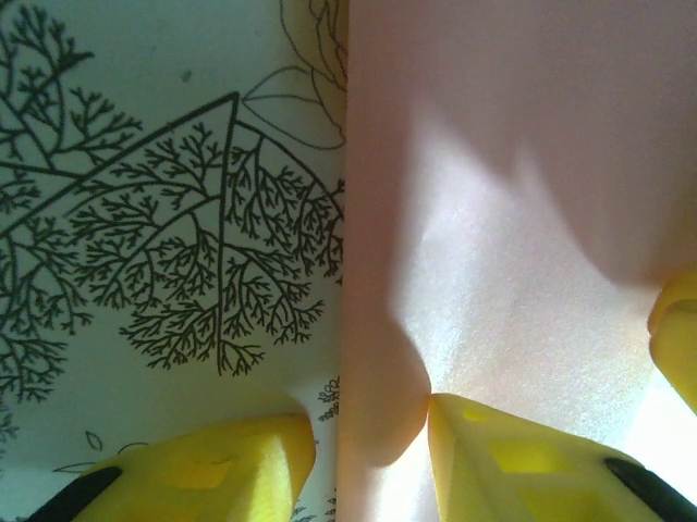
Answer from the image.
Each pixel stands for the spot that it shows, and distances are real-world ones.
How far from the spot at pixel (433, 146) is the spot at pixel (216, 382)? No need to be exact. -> roughly 0.06 metres
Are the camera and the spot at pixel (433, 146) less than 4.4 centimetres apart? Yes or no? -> no
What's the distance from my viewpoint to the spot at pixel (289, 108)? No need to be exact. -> roughly 0.06 metres
